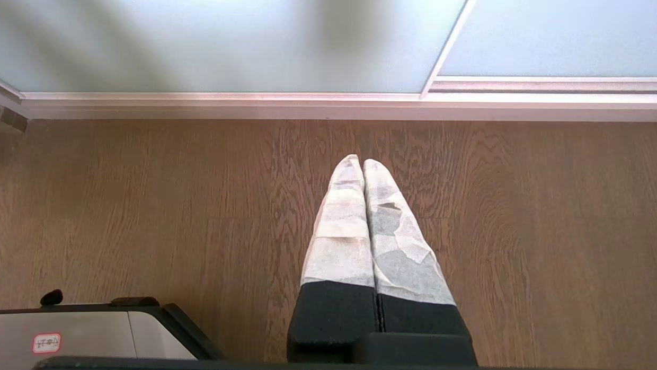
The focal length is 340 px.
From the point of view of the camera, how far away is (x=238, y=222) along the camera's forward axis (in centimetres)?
73.3

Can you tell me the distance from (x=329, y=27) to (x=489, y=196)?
0.50 m

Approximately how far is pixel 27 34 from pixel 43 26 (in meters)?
0.04

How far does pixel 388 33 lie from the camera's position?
548 mm

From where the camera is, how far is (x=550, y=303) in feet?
2.33

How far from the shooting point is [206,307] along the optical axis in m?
0.69

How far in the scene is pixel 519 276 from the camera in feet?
2.36

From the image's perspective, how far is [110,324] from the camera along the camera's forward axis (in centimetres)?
42.7

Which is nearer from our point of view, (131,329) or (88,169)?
(131,329)

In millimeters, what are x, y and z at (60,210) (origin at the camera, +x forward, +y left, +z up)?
(731, 582, -55)

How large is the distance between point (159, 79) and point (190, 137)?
0.15 m

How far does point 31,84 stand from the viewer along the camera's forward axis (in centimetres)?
68.5

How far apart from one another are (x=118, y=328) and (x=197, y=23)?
0.45 meters

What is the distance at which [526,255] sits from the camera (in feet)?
2.40

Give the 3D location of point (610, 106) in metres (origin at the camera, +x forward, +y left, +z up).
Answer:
(0.745, -0.621, 0.173)

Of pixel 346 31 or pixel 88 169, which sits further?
pixel 88 169

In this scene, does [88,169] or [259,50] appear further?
[88,169]
